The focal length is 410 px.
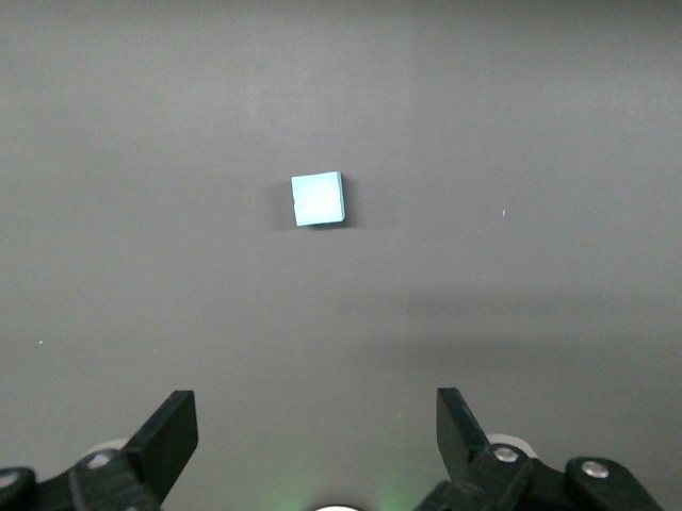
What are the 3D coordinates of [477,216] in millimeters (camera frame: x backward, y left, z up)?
(-569, -184, 60)

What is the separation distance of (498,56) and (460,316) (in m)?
0.35

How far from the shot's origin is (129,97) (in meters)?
0.57

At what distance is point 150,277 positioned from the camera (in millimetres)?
614

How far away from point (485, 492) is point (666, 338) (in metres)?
0.66

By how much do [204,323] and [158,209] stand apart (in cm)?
18.0

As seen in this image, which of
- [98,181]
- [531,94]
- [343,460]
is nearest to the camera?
[531,94]

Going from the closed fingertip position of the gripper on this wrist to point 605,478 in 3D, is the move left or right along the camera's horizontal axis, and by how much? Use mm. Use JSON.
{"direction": "right", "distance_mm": 70}

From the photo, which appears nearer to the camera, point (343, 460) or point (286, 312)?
point (286, 312)

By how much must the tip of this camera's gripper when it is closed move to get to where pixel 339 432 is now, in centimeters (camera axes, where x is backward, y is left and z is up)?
(-48.0, -0.3, -20.8)

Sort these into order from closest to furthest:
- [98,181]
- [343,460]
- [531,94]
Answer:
[531,94] → [98,181] → [343,460]

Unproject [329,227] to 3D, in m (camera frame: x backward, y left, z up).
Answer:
(-0.585, 0.020, 0.046)

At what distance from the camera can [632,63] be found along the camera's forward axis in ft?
1.71

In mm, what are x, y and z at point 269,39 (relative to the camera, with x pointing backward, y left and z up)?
(-542, 99, 291)

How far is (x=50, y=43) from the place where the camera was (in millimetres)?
559

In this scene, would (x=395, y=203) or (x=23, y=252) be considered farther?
(x=23, y=252)

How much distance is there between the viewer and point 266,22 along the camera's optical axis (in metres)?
0.54

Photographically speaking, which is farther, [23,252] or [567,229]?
[23,252]

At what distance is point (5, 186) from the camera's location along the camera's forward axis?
0.60 metres

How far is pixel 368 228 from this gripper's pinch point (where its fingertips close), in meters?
0.43

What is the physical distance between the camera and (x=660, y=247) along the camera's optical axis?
1.846ft

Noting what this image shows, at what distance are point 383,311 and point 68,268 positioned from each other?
47.7 cm

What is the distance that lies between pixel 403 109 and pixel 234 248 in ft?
1.00

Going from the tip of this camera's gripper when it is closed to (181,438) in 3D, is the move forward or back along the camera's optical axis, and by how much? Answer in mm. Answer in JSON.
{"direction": "back", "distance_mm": 25}

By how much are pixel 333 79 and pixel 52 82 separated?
0.39 m

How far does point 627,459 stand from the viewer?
0.62 metres

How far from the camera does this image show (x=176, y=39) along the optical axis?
54.8cm
